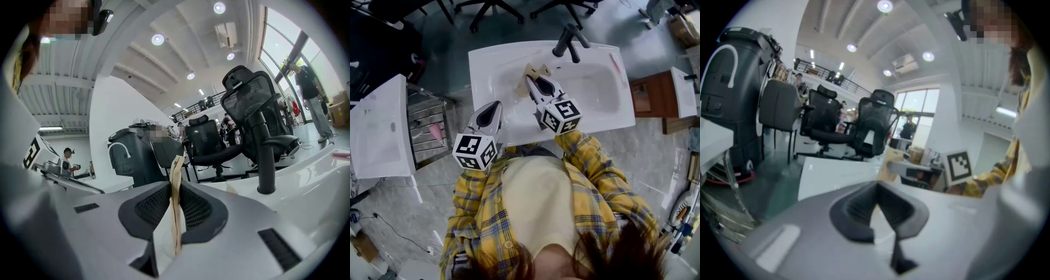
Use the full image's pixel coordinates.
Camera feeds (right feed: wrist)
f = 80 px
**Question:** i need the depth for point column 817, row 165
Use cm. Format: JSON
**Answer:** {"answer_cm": 24}

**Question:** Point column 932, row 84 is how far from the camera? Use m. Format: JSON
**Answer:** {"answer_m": 3.60}

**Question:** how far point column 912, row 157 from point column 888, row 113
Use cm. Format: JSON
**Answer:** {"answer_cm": 296}

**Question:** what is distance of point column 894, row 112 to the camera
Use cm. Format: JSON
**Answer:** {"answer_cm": 103}

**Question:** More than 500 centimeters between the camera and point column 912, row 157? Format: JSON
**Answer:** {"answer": false}

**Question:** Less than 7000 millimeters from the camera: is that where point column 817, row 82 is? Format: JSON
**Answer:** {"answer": true}

